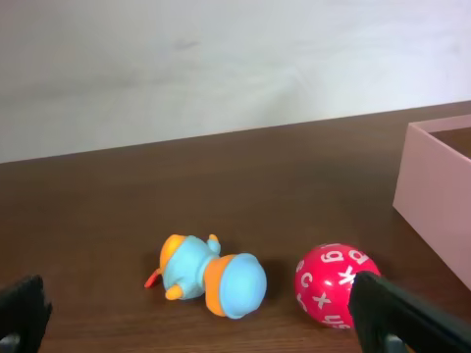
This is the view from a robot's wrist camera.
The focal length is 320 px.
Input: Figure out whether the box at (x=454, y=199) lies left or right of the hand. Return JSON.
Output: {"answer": "right"}
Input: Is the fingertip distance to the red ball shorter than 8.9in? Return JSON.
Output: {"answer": true}
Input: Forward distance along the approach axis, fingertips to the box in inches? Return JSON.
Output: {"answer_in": 6.1}
